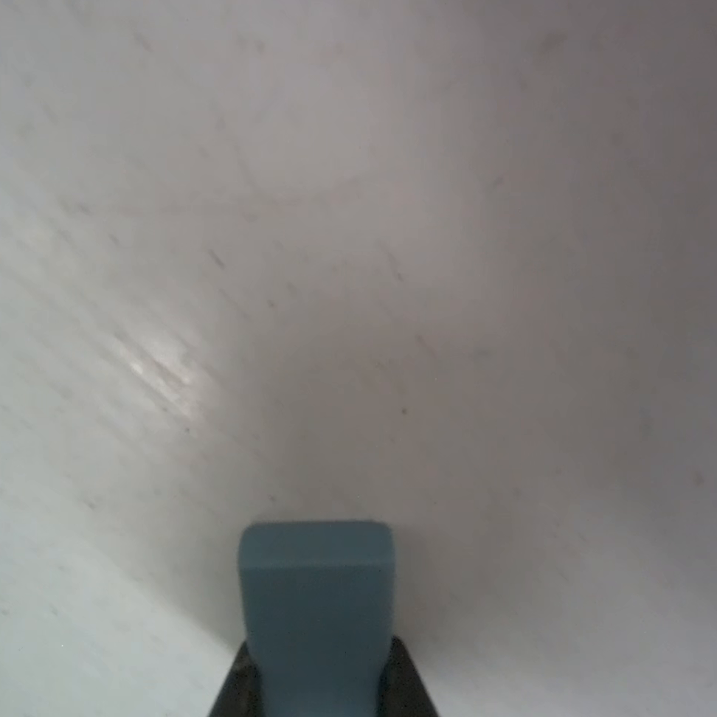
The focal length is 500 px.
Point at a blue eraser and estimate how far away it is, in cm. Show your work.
Pixel: (314, 570)
Edge pixels: (248, 646), (389, 646)
Span in pixels = 389 - 248 = 141 px
True span ≈ 2.4 cm
Depth = focal length × true span / span in pixels = 500 × 2.4 / 141 = 8.5 cm
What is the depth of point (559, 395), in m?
0.074
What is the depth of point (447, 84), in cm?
6.0
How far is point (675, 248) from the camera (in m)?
0.066
